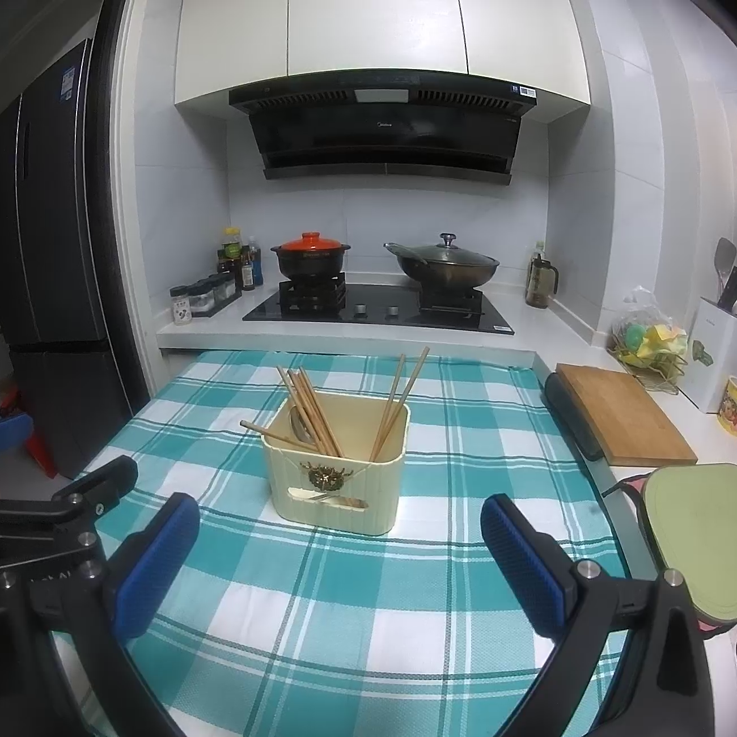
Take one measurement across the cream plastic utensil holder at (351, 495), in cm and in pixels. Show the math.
Physical span: about 14.9 cm
Edge pixels: (264, 450), (402, 470)
Span in pixels = sqrt((402 - 264)^2 + (470 - 450)^2) = 139 px
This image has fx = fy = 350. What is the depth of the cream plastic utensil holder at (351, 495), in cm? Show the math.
Distance from the camera = focal length * physical span / span in pixels = 350 * 14.9 / 139 = 37.5 cm
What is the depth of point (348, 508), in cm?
38.5
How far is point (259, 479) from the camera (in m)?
0.488
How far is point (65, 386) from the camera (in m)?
1.022
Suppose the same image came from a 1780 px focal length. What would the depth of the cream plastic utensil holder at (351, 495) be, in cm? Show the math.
Distance from the camera = focal length * physical span / span in pixels = 1780 * 14.9 / 139 = 190.8 cm
